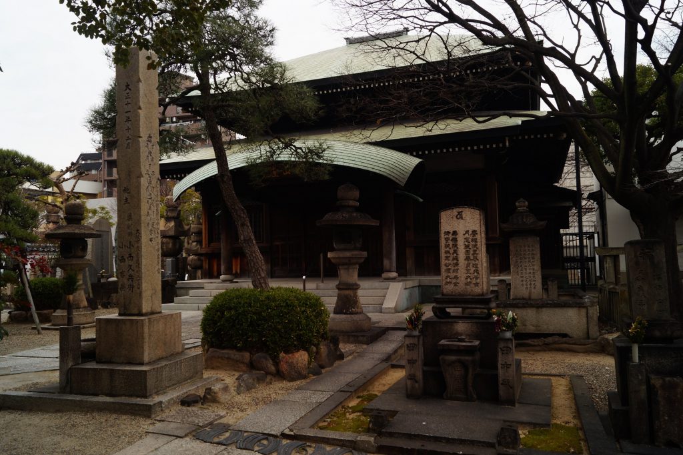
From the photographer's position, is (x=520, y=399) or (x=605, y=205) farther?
(x=605, y=205)

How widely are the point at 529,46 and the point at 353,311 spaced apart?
6464mm

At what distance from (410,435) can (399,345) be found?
427 cm

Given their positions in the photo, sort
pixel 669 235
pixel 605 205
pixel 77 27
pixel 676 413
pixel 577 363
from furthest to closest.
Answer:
pixel 605 205, pixel 669 235, pixel 577 363, pixel 77 27, pixel 676 413

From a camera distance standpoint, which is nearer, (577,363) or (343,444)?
(343,444)

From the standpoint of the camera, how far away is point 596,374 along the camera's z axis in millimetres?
7320

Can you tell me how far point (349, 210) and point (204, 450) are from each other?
6.18 m

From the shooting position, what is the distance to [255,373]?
6613mm

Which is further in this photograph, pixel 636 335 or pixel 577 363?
pixel 577 363

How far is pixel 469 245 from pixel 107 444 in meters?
4.80

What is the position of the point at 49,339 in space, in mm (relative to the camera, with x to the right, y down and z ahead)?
(-6523, 2507, 11008)

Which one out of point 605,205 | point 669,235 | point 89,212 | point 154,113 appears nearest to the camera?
point 154,113

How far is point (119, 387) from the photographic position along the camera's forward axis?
5605 millimetres

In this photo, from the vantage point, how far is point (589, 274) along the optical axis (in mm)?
20375

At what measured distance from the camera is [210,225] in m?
19.2

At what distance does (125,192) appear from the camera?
616cm

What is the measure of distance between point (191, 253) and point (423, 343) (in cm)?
1692

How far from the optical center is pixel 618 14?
889 cm

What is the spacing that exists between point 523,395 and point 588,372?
225cm

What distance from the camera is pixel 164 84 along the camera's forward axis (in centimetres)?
1059

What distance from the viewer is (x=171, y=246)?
17672mm

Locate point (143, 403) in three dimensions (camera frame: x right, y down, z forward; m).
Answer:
(-2.13, 1.88, 5.29)

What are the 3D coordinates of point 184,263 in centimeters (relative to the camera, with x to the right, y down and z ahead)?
(-744, 172, 2338)
